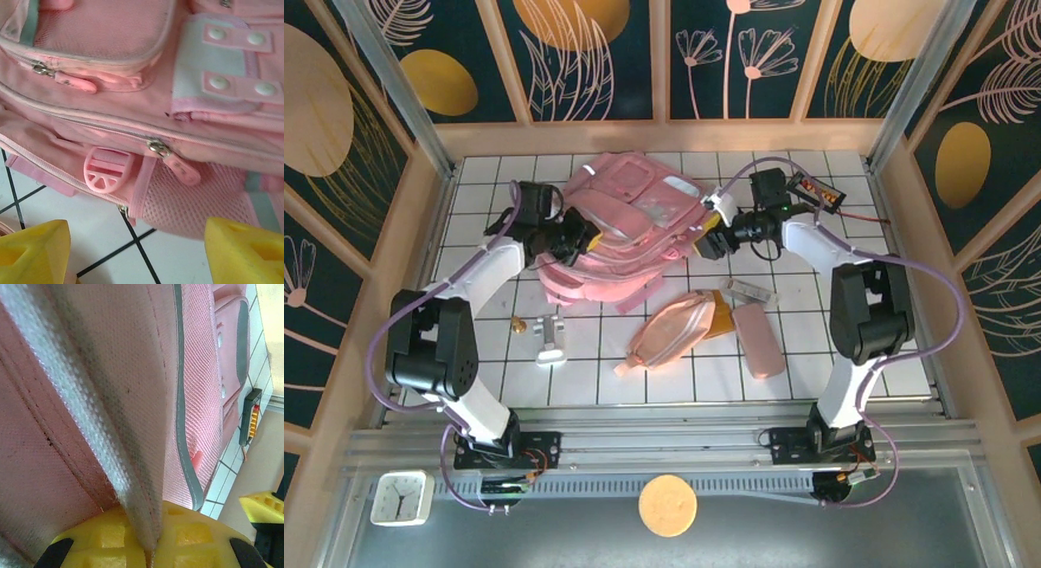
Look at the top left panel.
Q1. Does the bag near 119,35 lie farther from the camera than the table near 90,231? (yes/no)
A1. No.

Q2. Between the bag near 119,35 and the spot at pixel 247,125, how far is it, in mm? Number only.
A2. 113

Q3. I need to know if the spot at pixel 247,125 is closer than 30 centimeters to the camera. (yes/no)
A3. Yes.

